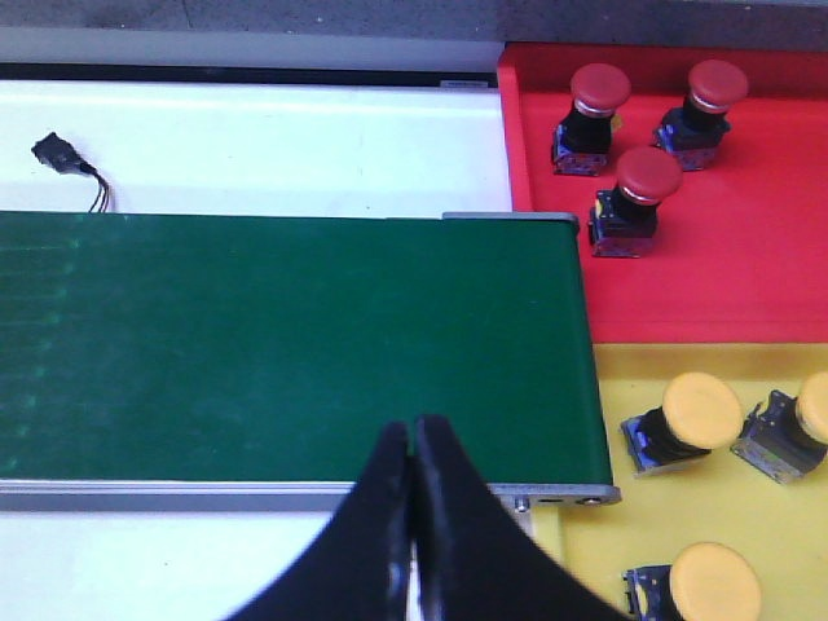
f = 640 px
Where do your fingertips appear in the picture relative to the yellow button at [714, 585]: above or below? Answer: Above
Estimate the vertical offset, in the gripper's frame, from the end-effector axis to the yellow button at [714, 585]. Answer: Down: 138 millimeters
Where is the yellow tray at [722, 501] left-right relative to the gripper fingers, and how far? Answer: Right: 170 millimeters
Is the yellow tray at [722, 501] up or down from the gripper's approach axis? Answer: Down
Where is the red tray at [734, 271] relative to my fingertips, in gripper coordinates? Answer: Right: 212 millimeters, down: 65 millimeters, forward: 313 millimeters
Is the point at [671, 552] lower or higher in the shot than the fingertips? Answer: Lower
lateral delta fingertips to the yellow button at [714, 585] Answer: Right: 124 millimeters
